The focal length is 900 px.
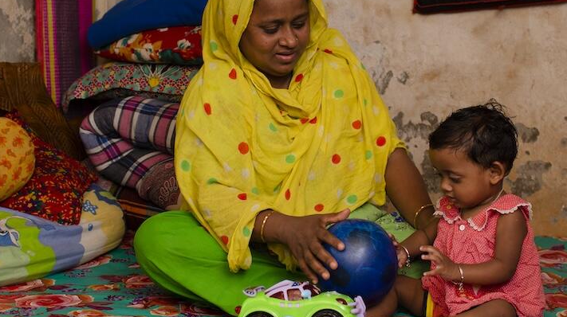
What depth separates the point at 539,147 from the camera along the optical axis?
4331 mm

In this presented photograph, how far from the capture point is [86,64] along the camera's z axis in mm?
5052

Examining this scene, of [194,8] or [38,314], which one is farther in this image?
[194,8]

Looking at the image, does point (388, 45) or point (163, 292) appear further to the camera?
point (388, 45)

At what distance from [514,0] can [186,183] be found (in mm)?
1972

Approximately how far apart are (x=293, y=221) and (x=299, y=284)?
0.21m

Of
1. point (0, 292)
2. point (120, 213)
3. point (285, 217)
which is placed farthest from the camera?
point (120, 213)

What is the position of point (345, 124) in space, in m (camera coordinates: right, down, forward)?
(0.23, -0.13, 3.33)

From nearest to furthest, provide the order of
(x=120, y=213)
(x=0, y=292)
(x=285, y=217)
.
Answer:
(x=285, y=217)
(x=0, y=292)
(x=120, y=213)

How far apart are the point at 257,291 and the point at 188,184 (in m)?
0.53

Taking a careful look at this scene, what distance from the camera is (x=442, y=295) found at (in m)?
2.92

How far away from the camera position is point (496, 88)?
14.3 feet

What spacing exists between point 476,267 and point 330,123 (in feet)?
2.69

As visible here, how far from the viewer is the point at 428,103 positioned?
4.54 m

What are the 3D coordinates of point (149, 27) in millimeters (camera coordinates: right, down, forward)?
(-675, -661, 4540)

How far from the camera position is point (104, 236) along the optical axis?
4.03 meters

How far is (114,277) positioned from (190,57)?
1.17 metres

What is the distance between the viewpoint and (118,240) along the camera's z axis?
4.17 m

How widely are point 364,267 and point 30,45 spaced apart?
285cm

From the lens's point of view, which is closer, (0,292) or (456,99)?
(0,292)

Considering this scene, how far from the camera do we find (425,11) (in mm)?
4452

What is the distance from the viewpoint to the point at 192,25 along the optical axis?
4410 millimetres

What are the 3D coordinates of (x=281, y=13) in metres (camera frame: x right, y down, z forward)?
(-0.01, -0.50, 3.14)
